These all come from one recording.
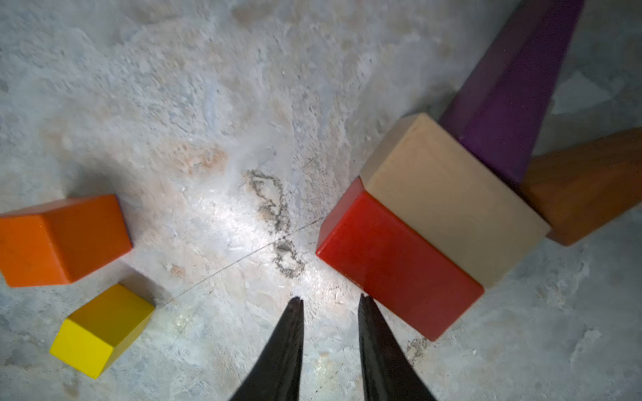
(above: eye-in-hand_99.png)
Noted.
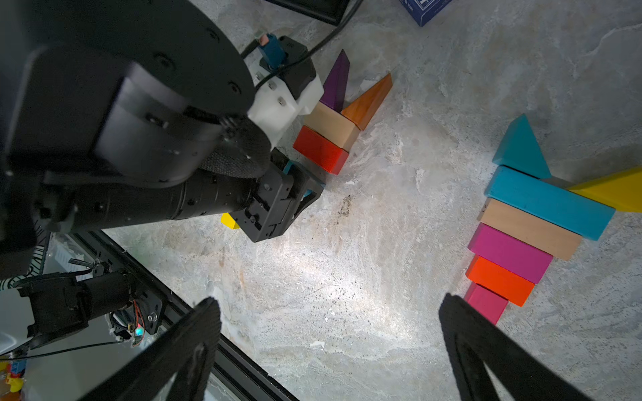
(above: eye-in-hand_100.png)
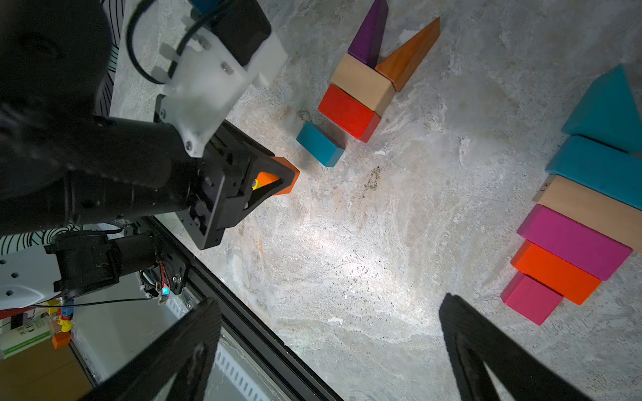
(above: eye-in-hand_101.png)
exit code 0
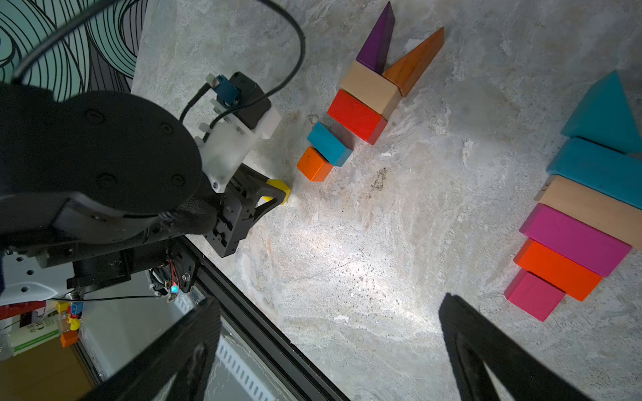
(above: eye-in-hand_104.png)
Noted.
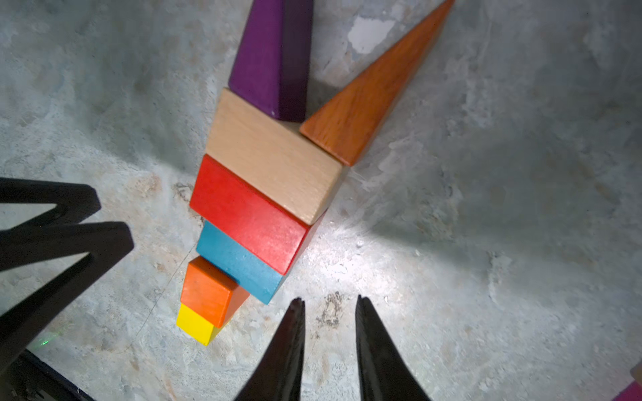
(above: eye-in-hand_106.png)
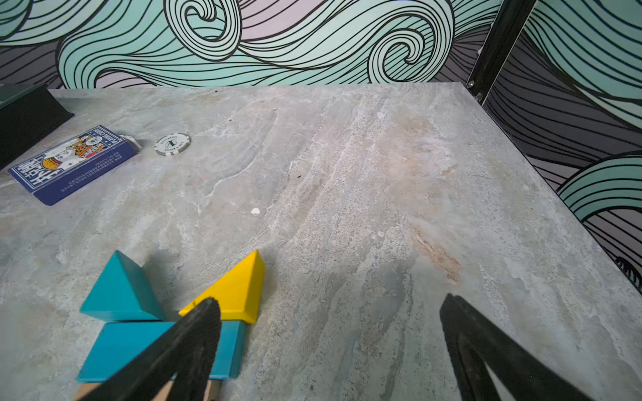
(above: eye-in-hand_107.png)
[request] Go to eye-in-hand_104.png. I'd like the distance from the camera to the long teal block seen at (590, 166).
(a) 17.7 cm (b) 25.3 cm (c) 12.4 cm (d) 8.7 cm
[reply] a
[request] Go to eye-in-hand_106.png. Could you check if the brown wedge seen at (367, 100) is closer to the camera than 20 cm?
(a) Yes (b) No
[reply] a
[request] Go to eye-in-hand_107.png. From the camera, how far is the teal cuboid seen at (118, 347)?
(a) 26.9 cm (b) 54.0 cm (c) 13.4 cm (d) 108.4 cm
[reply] c
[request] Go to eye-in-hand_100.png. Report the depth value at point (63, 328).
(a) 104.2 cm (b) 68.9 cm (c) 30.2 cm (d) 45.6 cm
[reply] c
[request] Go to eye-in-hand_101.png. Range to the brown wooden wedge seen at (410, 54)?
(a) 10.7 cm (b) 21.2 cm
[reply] b
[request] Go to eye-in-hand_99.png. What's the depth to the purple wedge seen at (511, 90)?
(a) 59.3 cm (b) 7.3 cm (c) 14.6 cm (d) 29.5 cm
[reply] b
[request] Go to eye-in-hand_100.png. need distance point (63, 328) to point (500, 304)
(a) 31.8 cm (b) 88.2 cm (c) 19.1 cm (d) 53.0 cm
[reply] d
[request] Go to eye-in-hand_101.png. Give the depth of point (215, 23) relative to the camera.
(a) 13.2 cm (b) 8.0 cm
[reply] a
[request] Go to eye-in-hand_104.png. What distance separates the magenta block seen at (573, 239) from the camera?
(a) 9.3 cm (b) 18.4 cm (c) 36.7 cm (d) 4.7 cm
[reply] b
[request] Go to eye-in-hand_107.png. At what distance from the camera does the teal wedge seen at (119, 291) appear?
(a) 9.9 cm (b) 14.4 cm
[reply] b
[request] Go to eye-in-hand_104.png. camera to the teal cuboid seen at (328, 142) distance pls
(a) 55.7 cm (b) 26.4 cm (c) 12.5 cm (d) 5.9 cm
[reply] b
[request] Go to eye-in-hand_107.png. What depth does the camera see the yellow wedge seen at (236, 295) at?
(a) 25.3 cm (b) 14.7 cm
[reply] b
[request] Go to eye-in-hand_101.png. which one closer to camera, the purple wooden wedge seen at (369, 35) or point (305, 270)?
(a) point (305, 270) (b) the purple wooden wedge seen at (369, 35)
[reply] b
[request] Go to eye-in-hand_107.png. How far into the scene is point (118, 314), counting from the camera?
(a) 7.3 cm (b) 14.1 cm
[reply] b
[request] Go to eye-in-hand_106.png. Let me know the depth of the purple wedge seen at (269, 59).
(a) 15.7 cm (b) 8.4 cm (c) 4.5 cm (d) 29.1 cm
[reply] b
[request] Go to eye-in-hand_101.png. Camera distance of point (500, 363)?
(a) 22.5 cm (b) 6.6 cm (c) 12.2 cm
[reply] b
